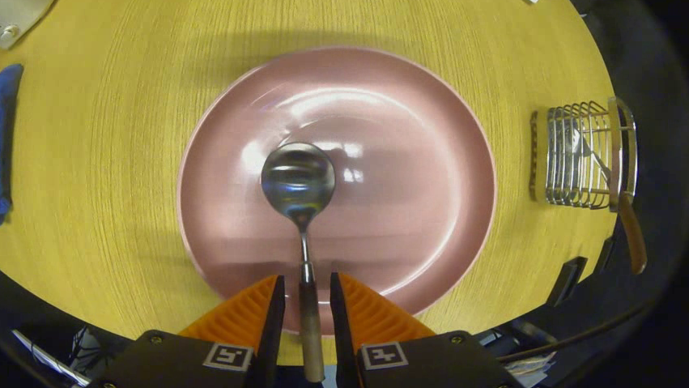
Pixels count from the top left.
What's the straight distance from the pink plate at column 410, row 116 over to the point at column 197, row 6?
(A) 207mm
(B) 384mm
A
Camera-to-pink plate at column 410, row 116 range?
(A) 166mm
(B) 459mm
(C) 762mm
(D) 276mm
A
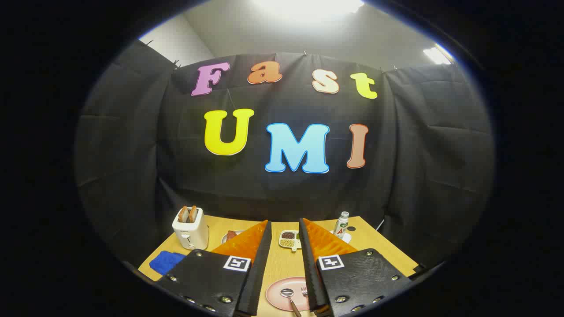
What's the straight distance from the white toaster at column 189, row 229 over to the wooden table at column 282, row 263?
(A) 589mm
(B) 403mm
(C) 276mm
(D) 189mm
B
Camera-to-small bottle at column 341, row 223 range?
(A) 1183mm
(B) 561mm
B
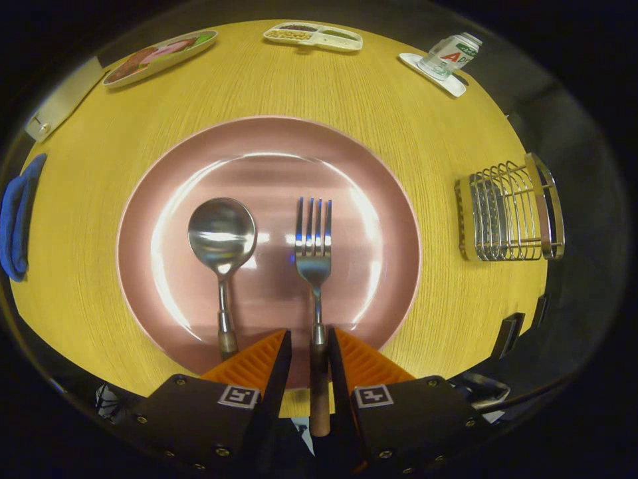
What's the straight distance from the metal spoon at column 222, row 236 over to the point at column 145, row 291?
(A) 78mm
(B) 284mm
(C) 542mm
(D) 148mm
A
Camera-to-point at column 147, row 152 range?
(A) 135mm
(B) 34mm
(C) 68mm
A
